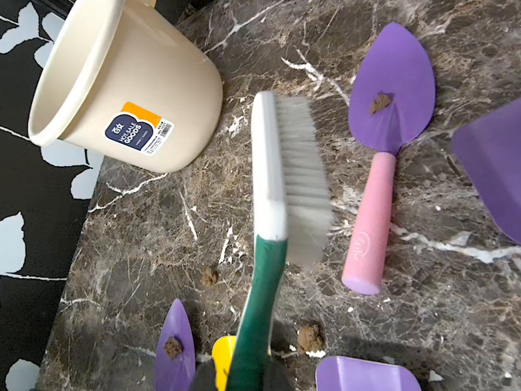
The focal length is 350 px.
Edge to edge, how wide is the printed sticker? roughly 64 mm
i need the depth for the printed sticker roughly 397 mm
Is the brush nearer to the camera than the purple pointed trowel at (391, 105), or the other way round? the brush
